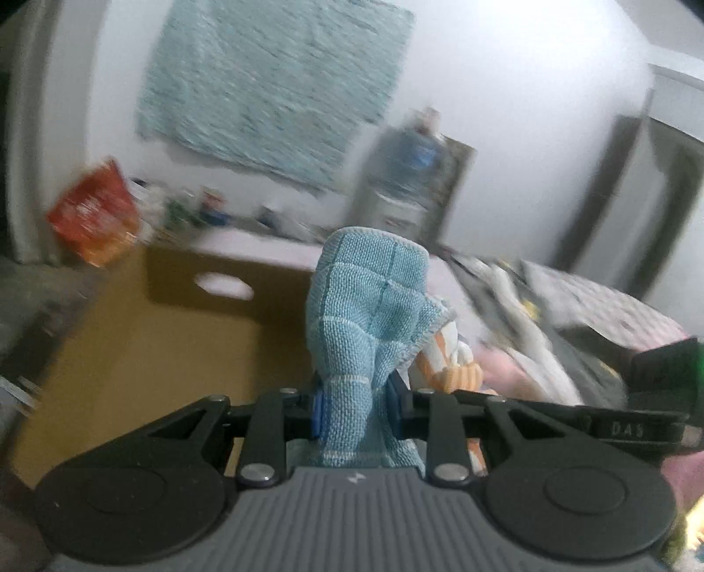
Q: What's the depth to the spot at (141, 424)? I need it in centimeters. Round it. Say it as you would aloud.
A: thirty-one centimetres
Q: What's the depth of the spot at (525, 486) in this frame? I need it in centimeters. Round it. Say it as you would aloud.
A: five centimetres
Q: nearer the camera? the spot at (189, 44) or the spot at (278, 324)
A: the spot at (278, 324)
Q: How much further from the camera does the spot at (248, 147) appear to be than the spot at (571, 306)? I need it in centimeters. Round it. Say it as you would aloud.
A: eighty-five centimetres
